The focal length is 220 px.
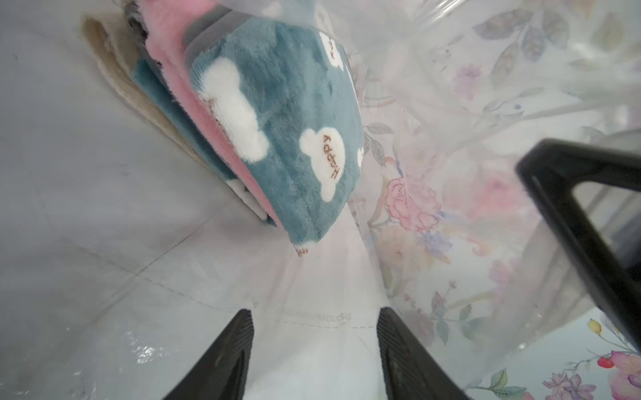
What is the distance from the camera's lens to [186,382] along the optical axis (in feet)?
0.196

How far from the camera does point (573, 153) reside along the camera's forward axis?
2.82 inches

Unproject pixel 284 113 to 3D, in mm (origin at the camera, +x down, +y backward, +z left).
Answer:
(-58, -170, 25)

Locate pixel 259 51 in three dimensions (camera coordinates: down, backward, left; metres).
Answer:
(-0.092, -0.153, 0.040)

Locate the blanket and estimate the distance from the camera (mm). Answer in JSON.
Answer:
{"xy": [277, 120], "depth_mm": 167}

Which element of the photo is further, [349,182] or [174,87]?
[349,182]

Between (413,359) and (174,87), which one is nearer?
(413,359)

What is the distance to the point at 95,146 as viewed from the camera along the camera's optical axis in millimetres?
168

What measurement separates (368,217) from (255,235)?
47.6 cm

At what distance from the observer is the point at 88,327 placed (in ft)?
0.416

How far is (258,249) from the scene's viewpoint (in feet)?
0.863

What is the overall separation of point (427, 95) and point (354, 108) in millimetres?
494

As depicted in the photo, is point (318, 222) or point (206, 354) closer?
point (206, 354)

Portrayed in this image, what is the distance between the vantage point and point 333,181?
22.5 cm

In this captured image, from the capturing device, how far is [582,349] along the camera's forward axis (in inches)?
17.96

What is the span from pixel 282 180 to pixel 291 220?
3.5cm

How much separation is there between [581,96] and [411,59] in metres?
0.393

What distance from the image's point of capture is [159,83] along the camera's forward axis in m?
0.187
